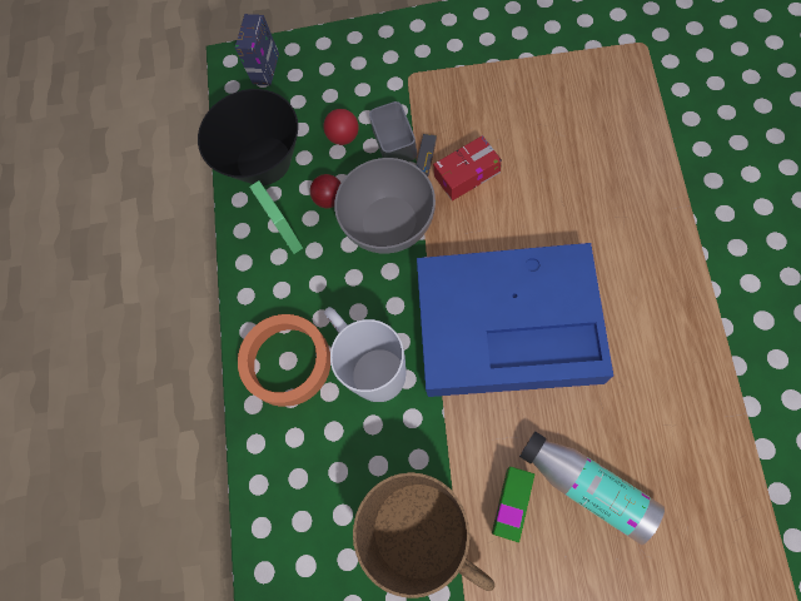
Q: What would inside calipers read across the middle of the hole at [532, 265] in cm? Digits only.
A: 1.5
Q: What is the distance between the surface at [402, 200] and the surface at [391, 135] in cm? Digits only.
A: 9.2
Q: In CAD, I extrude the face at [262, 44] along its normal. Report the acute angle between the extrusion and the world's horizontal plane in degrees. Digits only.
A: 1
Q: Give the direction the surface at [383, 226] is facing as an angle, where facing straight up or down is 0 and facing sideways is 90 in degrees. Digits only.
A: 0
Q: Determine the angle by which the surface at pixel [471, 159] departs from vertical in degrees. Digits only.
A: 90
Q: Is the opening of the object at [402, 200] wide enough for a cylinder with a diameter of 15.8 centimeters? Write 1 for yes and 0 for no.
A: 0
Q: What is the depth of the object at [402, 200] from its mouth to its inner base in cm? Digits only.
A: 4.7
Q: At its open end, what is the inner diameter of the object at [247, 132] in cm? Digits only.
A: 11.5
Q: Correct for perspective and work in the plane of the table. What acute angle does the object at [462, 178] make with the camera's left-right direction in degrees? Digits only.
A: 31
